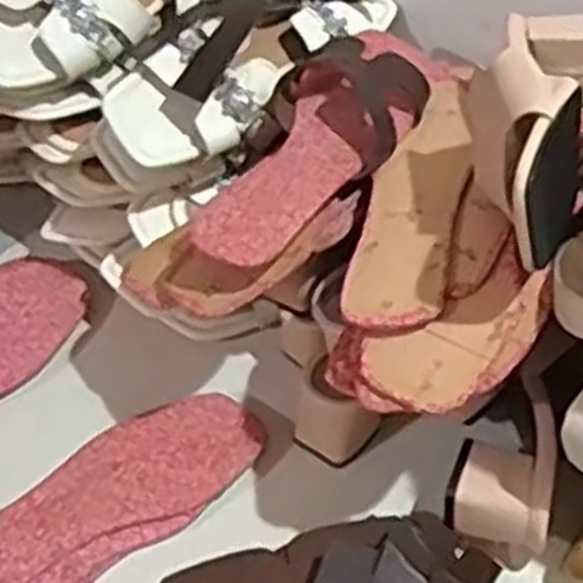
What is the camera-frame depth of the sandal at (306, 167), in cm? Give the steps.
Edges: (400, 39), (233, 266)
Physical size parallel to the image plane ≈ 18.1 cm
Size in the image = √((400 − 233)² + (266 − 39)²) = 282 px
Focal length ≈ 1020 px
Distance = focal length × physical size / size in the image = 1020 × 18.1 / 282 = 65.5 cm
